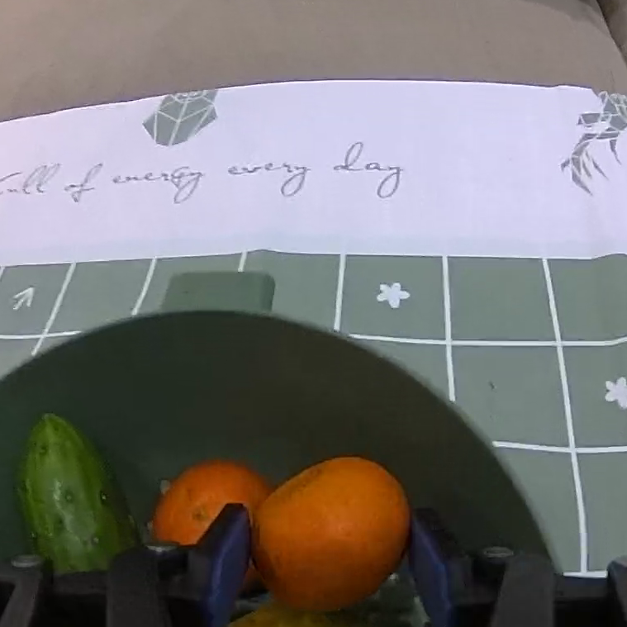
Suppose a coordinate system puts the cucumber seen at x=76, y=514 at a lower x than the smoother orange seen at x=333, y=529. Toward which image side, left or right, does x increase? right
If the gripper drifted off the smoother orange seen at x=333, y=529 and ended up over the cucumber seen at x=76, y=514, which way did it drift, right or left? left
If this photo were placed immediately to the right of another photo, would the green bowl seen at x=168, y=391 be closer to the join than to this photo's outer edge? yes
